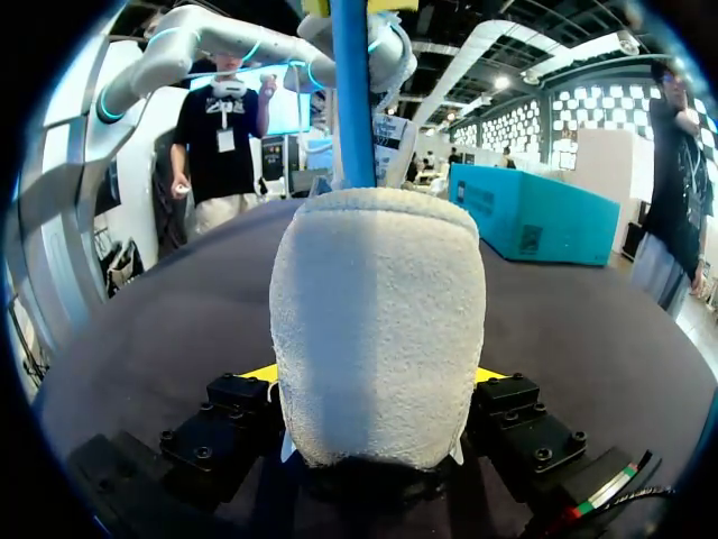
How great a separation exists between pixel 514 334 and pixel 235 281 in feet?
1.043

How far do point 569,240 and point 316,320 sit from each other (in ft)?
1.448

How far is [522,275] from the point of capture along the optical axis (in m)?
0.287

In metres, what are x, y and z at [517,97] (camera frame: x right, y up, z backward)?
(4.383, 5.485, -4.667)

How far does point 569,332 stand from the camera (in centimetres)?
17.5

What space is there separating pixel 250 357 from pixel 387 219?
161mm

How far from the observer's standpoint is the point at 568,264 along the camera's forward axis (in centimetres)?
32.6

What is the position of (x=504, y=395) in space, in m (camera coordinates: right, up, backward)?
(0.043, -0.040, -0.062)

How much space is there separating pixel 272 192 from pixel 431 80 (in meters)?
5.908

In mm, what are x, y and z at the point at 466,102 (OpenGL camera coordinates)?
(3026, 5742, -5859)

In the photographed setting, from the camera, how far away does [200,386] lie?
12.2 centimetres

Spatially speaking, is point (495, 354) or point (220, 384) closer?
point (220, 384)

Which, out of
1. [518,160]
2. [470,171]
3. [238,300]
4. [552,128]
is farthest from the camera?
[518,160]

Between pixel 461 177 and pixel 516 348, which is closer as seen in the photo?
pixel 516 348

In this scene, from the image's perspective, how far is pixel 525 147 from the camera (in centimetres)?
527.3

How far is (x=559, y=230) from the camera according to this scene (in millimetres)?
300

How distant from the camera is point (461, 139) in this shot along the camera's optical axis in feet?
20.835

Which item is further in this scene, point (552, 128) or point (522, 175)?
point (552, 128)

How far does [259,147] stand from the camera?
376.3 centimetres

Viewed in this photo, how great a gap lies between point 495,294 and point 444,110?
841.3 cm

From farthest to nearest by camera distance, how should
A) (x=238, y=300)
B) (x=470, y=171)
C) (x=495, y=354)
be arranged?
(x=470, y=171), (x=238, y=300), (x=495, y=354)

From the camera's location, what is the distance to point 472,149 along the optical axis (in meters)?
5.957
